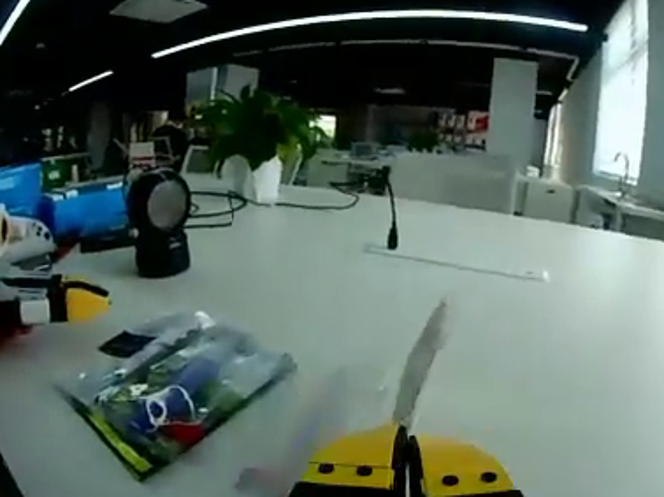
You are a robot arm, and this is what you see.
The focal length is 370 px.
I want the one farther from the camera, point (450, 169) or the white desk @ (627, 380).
That's point (450, 169).
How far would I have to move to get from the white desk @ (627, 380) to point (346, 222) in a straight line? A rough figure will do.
Roughly 63 cm in a straight line.
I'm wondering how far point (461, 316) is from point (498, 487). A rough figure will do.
33 cm
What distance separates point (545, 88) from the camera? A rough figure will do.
I'd estimate 441 cm.
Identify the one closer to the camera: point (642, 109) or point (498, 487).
Should be point (498, 487).
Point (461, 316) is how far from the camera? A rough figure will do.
Maybe 38 cm.
